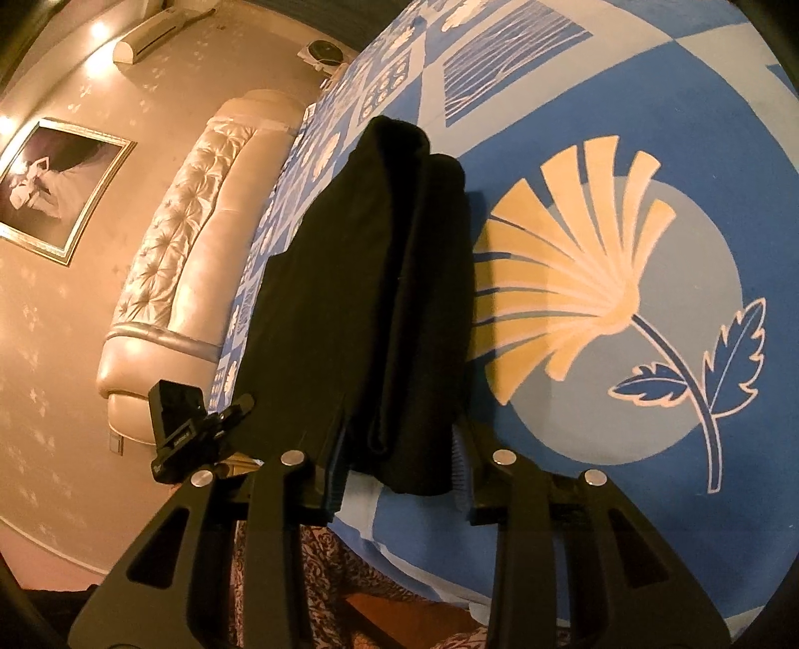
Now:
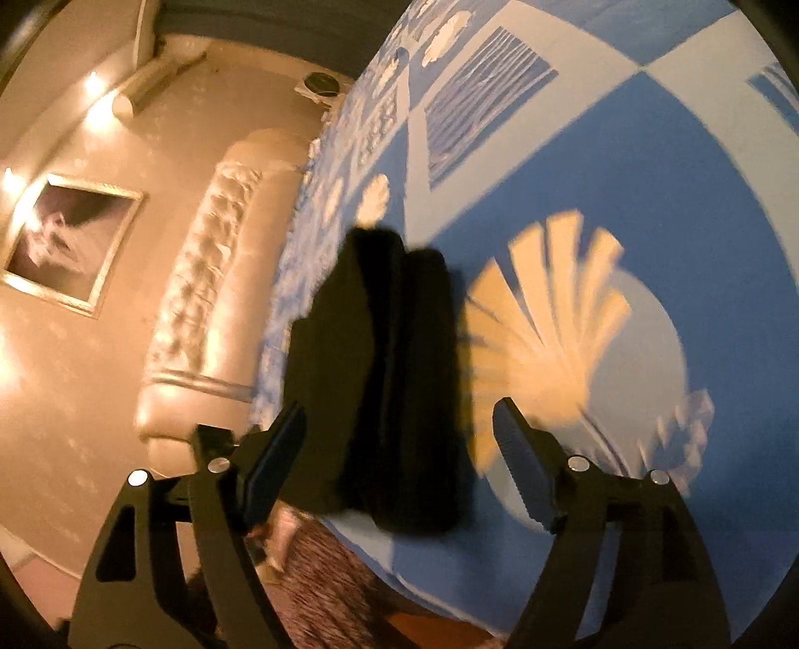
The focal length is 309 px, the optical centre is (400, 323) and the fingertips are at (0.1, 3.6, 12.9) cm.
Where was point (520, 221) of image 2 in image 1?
[553, 147]
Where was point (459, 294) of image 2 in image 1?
[480, 214]
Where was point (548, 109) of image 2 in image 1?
[582, 59]
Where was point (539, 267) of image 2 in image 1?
[576, 183]
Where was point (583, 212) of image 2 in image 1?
[622, 138]
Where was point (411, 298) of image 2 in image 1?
[431, 202]
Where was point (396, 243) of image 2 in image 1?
[423, 143]
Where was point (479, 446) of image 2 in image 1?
[502, 369]
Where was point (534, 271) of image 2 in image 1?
[570, 187]
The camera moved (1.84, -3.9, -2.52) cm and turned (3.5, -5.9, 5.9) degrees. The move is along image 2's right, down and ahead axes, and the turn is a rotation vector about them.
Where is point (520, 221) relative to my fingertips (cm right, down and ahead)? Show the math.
Same point in image 1: (553, 147)
Lens distortion: too large to triangulate
Depth by eye ≈ 14.9 cm
Right of the camera ≈ 6.4 cm
Down from the camera ≈ -5.4 cm
From the fingertips = (right, down, depth) - fingertips = (6.4, -5.4, 14.9) - (0.1, 3.6, 12.9) = (6.3, -9.0, 2.0) cm
If I closed now, would that point be between the fingertips? no
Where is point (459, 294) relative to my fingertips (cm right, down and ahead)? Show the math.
Same point in image 1: (480, 214)
Lens distortion: too large to triangulate
Depth by eye ≈ 18.4 cm
Right of the camera = (x - centre x) · depth / focal length = (459 - 400) · 18.4 / 309 = 3.5 cm
Down from the camera = (y - centre y) · depth / focal length = (294 - 323) · 18.4 / 309 = -1.7 cm
From the fingertips = (right, down, depth) - fingertips = (3.5, -1.7, 18.4) - (0.1, 3.6, 12.9) = (3.4, -5.3, 5.5) cm
If I closed now, would that point be between the fingertips? no
